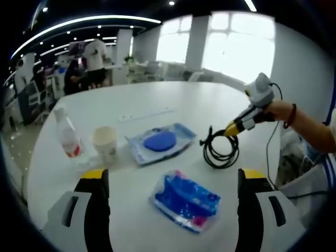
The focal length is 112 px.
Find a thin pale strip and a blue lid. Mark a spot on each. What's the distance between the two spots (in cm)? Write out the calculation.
Thin pale strip: at (144, 114), depth ≈ 49.1 cm
Blue lid: at (160, 143), depth ≈ 33.3 cm
Offset in the image plane ≈ 13.4 cm
Depth offset = 49.1 − 33.3 = 15.8 cm
Total distance = √(offset in the image plane² + depth offset²) = √(13.4² + 15.8²) = 20.7 cm
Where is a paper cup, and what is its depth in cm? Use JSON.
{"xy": [106, 144], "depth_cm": 20.8}
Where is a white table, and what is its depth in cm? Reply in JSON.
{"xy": [173, 102], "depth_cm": 65.0}
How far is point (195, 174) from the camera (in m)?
0.26
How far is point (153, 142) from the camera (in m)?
0.33
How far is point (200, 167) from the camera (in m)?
0.28
